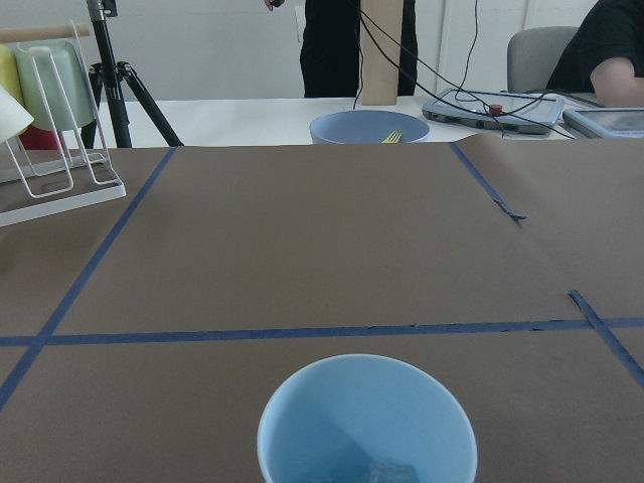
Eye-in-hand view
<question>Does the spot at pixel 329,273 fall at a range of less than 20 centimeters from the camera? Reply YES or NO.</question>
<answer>NO.</answer>
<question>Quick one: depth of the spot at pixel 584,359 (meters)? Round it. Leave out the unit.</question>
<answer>0.31</answer>
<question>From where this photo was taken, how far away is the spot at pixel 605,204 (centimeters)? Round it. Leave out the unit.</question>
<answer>50</answer>
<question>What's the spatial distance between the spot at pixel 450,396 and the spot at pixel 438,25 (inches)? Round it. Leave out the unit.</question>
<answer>98</answer>
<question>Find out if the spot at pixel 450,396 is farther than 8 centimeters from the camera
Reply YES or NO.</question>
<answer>YES.</answer>
